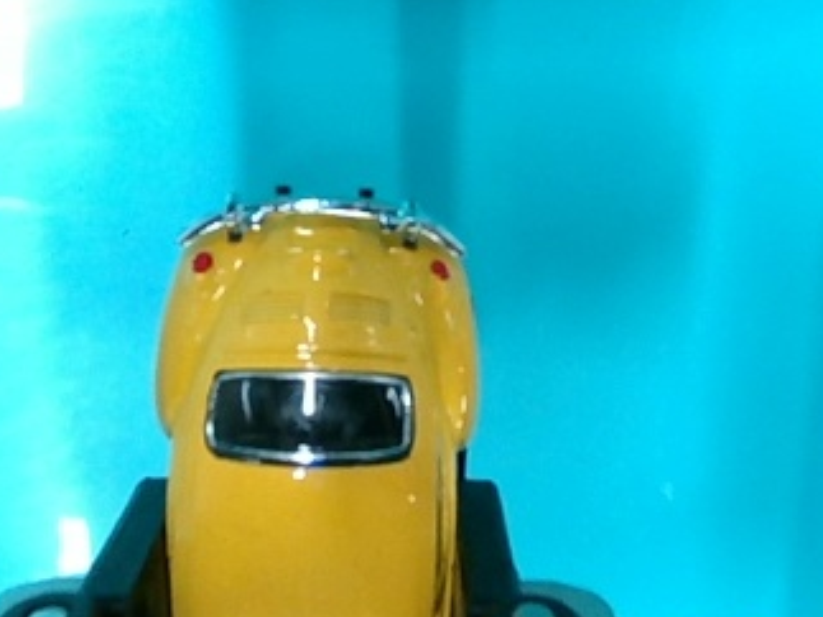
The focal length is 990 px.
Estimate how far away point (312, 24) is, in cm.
20.2
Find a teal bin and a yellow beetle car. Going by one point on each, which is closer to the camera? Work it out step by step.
Teal bin: pixel (791, 126), depth ≈ 23.1 cm
Yellow beetle car: pixel (314, 391), depth ≈ 13.4 cm
Depths: 13.4 < 23.1
Closer to the camera: yellow beetle car
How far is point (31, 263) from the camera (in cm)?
20.8
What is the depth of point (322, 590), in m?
0.13
